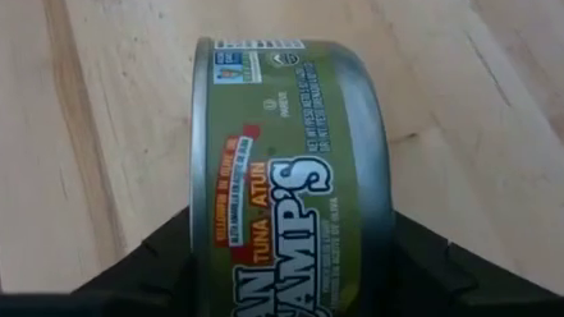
How far is pixel (100, 214) from me, looking through this camera? A rough figure will do. Tell me briefly.
Measured from the camera, pixel (100, 214) is 150 mm away.
What's the range from the camera to pixel (76, 311)? A rough figure will do. Tell me briefly.
The depth of pixel (76, 311) is 34 mm.
Guess how far pixel (489, 8) is from the lens. A rough figure will do. Answer in a sentence.
From where the picture was taken, pixel (489, 8) is about 202 mm away.
What distance separates pixel (210, 243) from the camera? A rough figure will do. Answer in a sentence.
From the look of it, pixel (210, 243) is 76 mm from the camera.
What depth does the camera see pixel (443, 127) at? A rough figure will do. Tell me briefly.
Pixel (443, 127) is at a depth of 179 mm.
